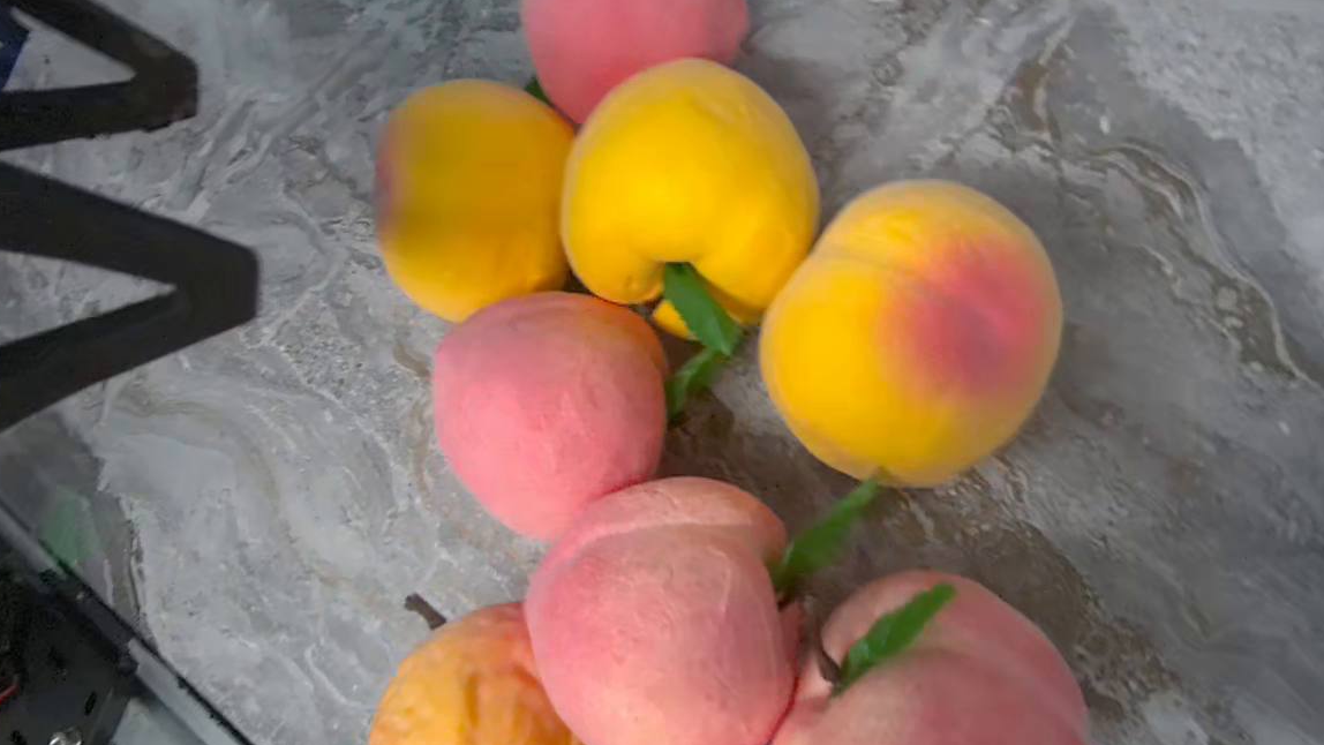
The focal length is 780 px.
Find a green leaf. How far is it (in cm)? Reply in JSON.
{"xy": [896, 631], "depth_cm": 18.4}
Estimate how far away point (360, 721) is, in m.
0.314
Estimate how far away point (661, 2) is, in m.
0.253
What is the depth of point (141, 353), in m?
0.161
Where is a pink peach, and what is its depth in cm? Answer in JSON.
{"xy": [550, 371], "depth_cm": 22.5}
